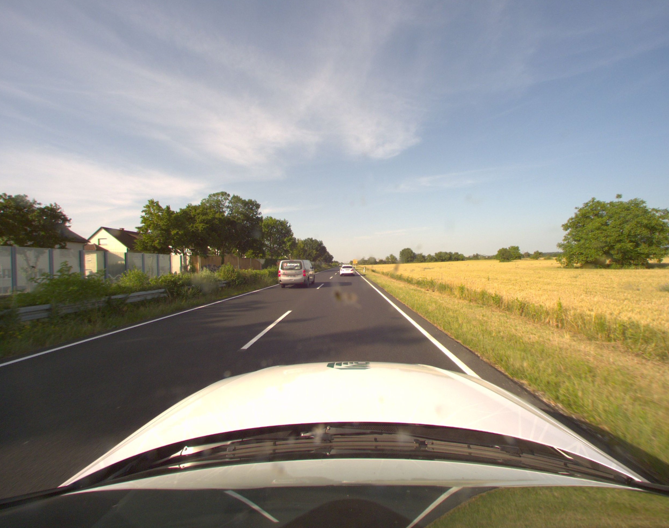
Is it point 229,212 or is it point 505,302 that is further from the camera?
point 229,212

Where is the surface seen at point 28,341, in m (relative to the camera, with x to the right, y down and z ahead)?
(-6.02, 1.51, 5.41)

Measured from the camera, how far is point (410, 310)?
329 inches

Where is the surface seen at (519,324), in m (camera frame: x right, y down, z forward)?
(5.57, 1.81, 7.64)

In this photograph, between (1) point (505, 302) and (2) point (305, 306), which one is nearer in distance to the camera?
(2) point (305, 306)

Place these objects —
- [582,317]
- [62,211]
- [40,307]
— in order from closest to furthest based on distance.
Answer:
[40,307], [582,317], [62,211]

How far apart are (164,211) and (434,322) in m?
35.7

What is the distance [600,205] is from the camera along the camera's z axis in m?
34.7

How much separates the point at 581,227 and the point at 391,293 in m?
42.3

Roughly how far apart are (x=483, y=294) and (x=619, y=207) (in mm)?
37756

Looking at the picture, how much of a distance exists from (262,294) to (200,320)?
6.64m

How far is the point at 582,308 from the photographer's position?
8.51 m

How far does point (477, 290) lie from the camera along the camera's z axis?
14.4 meters

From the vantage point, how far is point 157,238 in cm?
3206

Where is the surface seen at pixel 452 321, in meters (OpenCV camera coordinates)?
(2.88, 1.39, 6.29)

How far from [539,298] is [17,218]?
110ft

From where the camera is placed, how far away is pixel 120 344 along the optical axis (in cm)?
540

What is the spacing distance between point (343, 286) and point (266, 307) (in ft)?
28.9

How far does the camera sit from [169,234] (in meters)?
33.0

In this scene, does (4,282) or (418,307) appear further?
(4,282)

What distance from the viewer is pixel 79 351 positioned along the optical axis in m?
5.05

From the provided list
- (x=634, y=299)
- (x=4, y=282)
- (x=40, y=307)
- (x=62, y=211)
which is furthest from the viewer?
(x=4, y=282)

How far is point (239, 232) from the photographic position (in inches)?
1905
